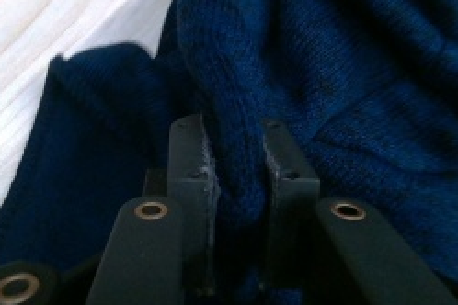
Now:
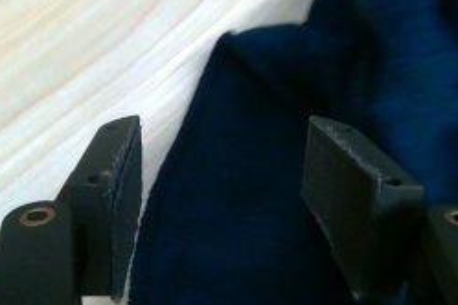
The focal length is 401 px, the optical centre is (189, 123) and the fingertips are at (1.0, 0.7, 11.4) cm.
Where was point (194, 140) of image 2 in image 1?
[27, 194]
